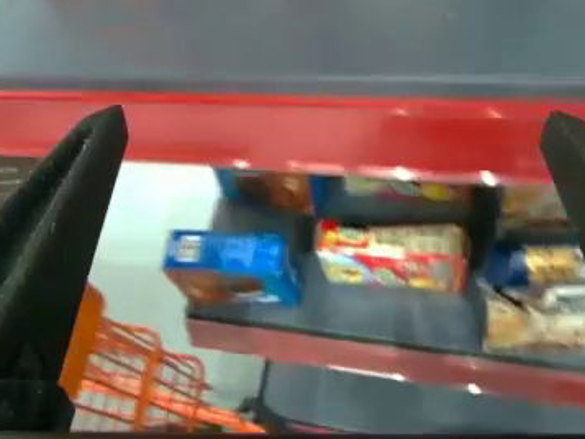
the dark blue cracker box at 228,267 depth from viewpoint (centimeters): 58.6
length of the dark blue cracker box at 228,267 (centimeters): 14.5
